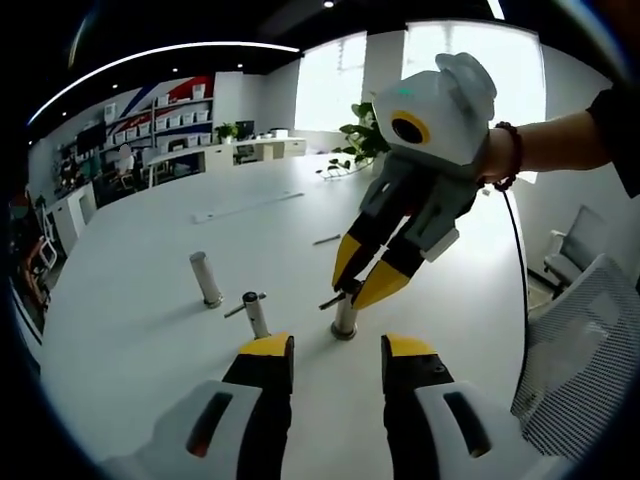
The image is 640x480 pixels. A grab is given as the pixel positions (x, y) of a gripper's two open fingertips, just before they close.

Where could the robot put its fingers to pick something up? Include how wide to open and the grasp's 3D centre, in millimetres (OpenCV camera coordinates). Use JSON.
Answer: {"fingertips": [[317, 295], [364, 338]], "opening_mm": 67, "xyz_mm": [5, 67, 192]}

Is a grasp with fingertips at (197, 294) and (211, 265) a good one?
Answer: Yes

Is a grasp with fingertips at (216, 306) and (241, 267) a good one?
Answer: No

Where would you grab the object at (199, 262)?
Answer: [[188, 285], [221, 273]]

